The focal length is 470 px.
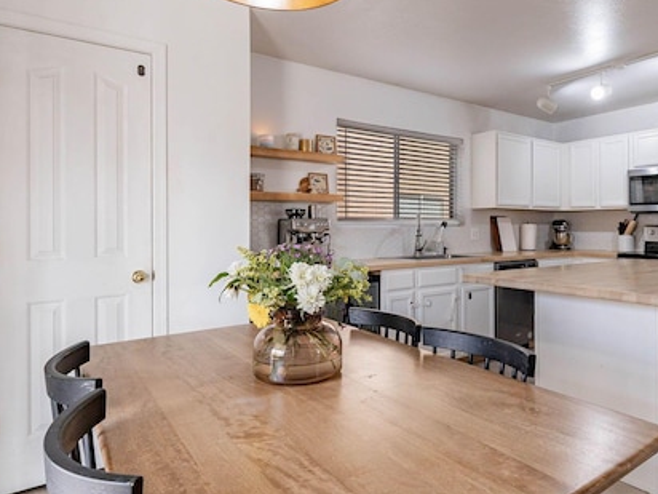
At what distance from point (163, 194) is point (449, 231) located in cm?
308

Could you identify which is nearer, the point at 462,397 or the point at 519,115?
the point at 462,397

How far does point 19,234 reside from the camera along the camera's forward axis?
7.80 feet

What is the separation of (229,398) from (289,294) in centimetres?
29

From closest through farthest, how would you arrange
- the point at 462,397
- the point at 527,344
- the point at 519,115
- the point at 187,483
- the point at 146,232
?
the point at 187,483
the point at 462,397
the point at 146,232
the point at 527,344
the point at 519,115

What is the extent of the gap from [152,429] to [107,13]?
2.26 metres

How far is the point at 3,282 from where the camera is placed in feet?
7.72

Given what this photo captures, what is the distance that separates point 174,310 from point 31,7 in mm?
1625

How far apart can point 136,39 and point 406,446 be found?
2510mm

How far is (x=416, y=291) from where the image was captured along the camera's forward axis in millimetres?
3858

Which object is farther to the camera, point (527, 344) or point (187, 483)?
point (527, 344)

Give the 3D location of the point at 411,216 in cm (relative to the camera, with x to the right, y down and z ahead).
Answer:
(84, -31, 461)

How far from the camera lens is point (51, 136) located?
2.43 metres

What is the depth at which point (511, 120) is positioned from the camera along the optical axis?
17.4 ft

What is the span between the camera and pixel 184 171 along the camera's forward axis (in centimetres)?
271

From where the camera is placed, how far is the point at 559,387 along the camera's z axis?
2.46 meters

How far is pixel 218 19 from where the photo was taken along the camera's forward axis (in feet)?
9.13

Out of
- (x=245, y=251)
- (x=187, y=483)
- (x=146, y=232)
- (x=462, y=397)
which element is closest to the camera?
(x=187, y=483)

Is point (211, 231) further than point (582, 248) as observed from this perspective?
No

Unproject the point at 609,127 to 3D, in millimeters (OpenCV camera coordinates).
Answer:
(3253, -1389, 5037)

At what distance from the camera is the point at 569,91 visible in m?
4.31

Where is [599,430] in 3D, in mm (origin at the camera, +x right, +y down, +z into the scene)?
(563, 380, 928)

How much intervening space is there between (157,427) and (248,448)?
0.25 meters
